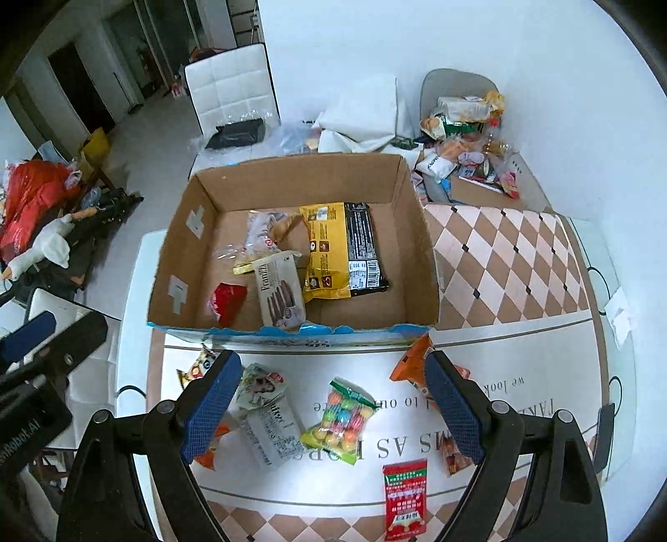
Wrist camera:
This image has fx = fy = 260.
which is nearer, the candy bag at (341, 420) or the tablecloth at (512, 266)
The candy bag is in front.
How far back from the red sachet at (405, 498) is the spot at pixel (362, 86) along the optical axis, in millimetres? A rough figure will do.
The spot at pixel (362, 86) sits 523 mm further back.
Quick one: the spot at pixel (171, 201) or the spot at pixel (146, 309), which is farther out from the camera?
The spot at pixel (171, 201) is deeper.
